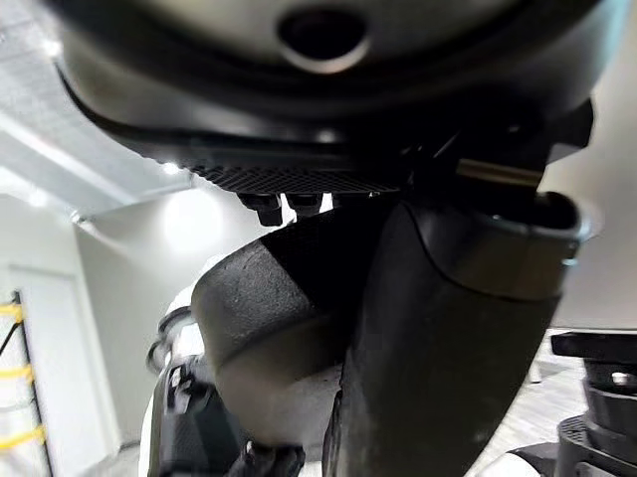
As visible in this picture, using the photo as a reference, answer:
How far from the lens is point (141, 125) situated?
0.063m

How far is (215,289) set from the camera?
0.340 ft

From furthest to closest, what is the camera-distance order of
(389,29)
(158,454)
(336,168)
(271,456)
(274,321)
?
(158,454) > (271,456) > (274,321) > (336,168) > (389,29)

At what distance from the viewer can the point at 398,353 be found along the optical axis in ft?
0.228

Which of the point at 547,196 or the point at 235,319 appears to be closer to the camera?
the point at 547,196

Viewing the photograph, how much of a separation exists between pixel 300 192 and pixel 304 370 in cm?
5.8

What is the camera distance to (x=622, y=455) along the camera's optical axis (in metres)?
0.233

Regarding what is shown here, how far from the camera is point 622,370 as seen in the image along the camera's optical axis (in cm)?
26.0

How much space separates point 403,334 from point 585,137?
55mm

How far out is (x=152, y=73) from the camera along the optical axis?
0.050m

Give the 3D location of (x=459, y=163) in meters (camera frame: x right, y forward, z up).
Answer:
(0.025, 0.059, 0.017)

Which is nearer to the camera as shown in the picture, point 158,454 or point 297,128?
point 297,128

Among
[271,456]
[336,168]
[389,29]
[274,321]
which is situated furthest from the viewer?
[271,456]

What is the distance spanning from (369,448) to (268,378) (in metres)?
0.039

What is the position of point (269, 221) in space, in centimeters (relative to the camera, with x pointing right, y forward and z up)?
(-3.1, 14.9, 1.5)

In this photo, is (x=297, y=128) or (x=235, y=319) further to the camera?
(x=235, y=319)

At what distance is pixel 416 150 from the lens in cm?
6.5

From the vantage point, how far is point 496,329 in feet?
0.204

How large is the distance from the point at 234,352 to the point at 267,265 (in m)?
0.029

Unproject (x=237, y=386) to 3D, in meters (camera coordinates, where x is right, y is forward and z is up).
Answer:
(-0.032, 0.104, -0.046)

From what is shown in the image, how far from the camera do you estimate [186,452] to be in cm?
22.1

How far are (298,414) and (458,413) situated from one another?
0.074 meters
